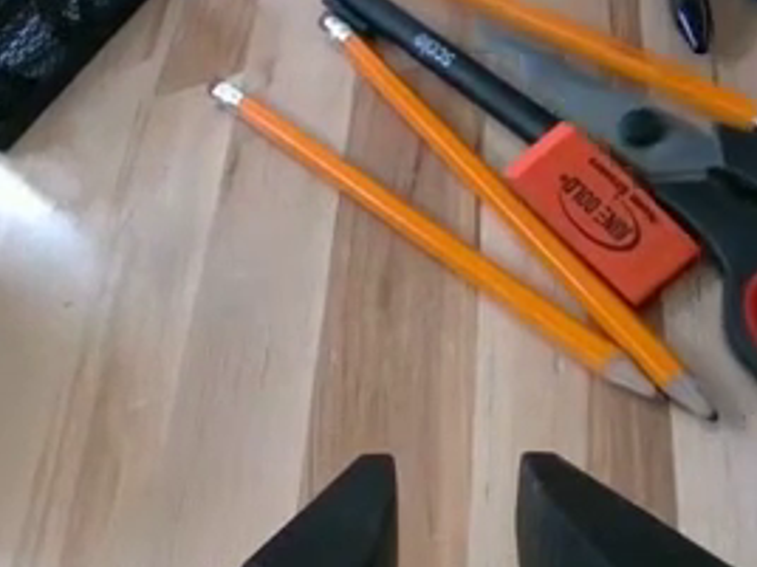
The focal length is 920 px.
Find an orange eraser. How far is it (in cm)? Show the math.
Pixel: (605, 210)
Opposite edges: (533, 145), (669, 280)
Size in the image = √((669 − 533)² + (280 − 145)²) = 192 px
Actual size ≈ 4.7 cm
Depth = focal length × actual size ÷ size in the image = 920 × 4.7 ÷ 192 = 22.5 cm
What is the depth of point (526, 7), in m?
0.268
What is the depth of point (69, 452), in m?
0.262
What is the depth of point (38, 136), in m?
0.349
